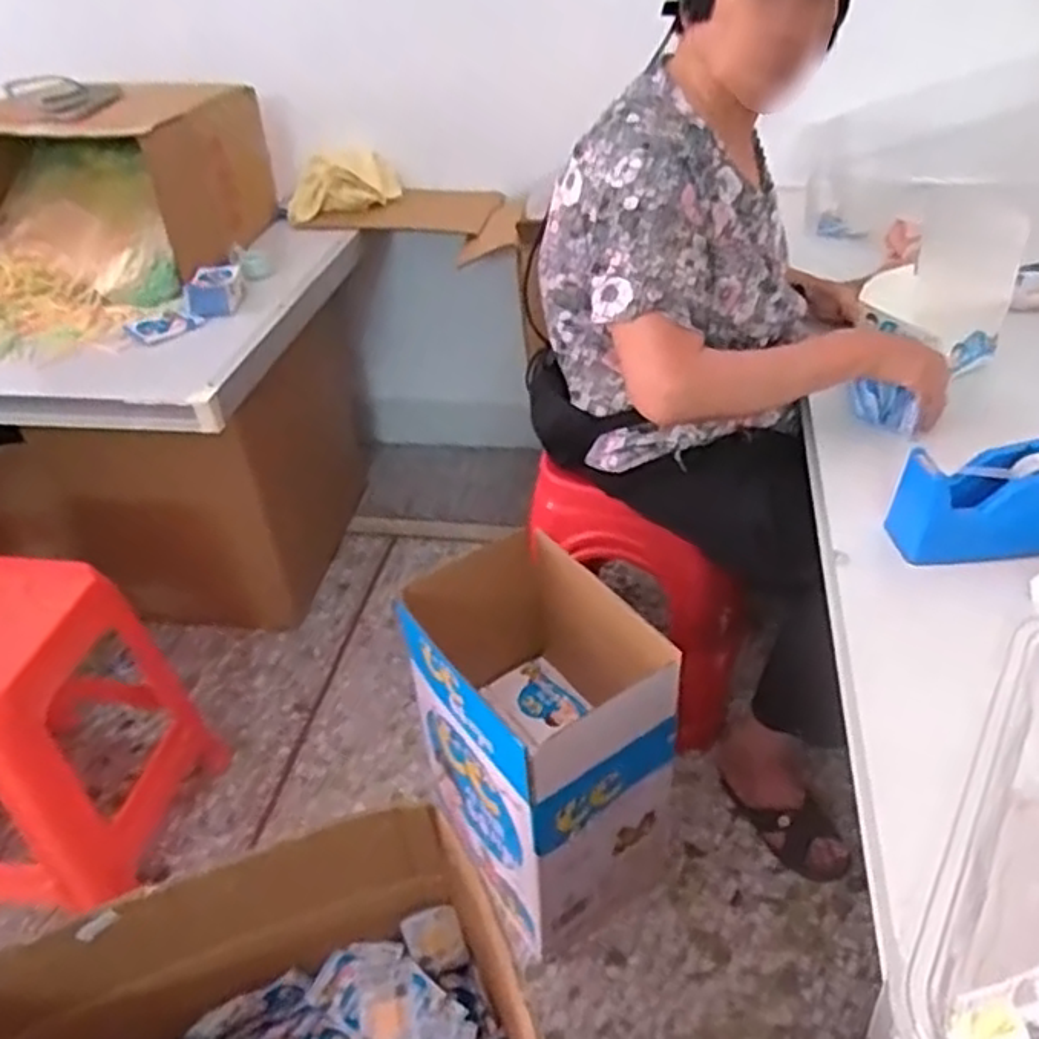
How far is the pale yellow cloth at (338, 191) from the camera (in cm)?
176.1
